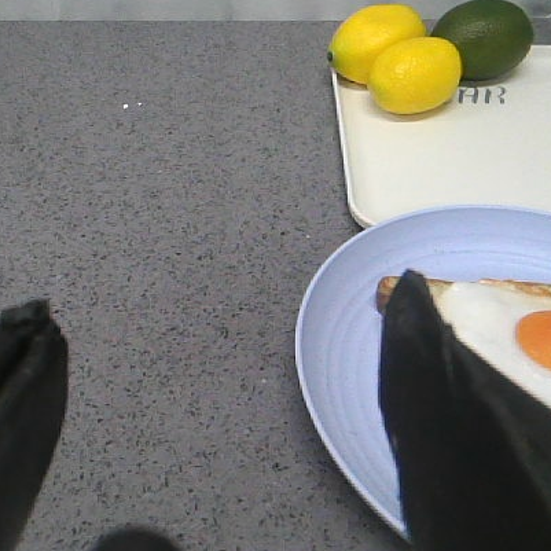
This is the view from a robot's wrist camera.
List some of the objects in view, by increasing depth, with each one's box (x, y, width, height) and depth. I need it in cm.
yellow lemon: [367, 37, 95, 77]; 50.7 cm
yellow lemon: [327, 4, 99, 80]; 54.9 cm

